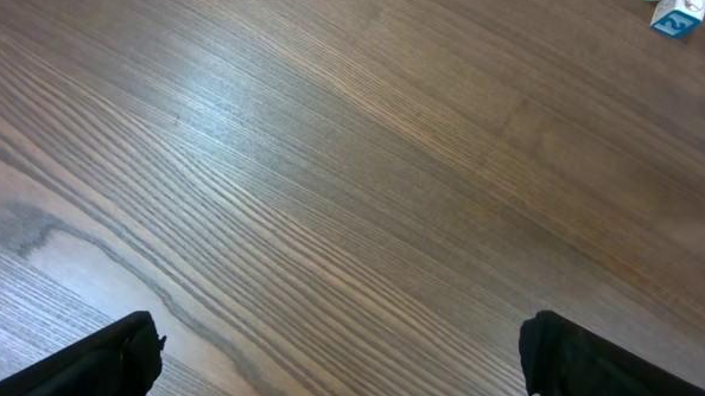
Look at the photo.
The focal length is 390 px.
What's the z-distance of the blue-lettered cube at 680,10 from the camera? [cm] Answer: 37.5cm
What's the z-distance of the point at 341,185 from the camera? [cm] Answer: 34.7cm
What's the z-distance of the point at 576,52 from the camera? [cm] Answer: 39.0cm
What's the z-distance of the point at 694,378 from the camera? [cm] Answer: 34.6cm
What's the z-distance of the point at 310,43 from the camera? [cm] Answer: 36.7cm
